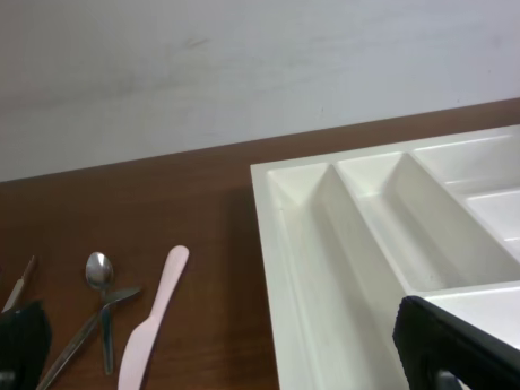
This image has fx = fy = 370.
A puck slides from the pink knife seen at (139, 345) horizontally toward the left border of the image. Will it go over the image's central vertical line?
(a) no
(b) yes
a
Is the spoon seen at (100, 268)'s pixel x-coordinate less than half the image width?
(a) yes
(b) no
a
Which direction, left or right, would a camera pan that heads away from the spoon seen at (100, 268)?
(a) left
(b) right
b
